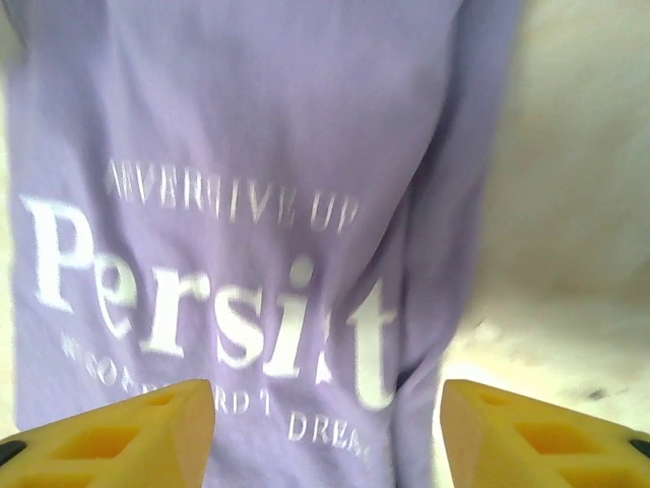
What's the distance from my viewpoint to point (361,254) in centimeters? 14.4 centimeters
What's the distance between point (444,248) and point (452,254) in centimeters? 0.4 centimeters
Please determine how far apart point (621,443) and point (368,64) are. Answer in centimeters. 11.7 centimeters
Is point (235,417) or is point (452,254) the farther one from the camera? Point (235,417)
